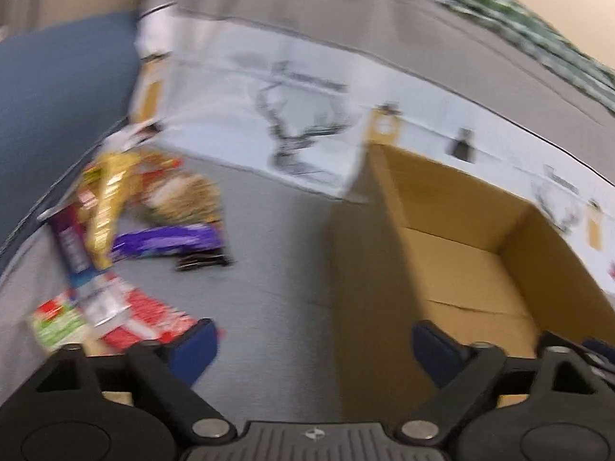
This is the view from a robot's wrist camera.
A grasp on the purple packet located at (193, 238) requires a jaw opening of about 2.7 cm.
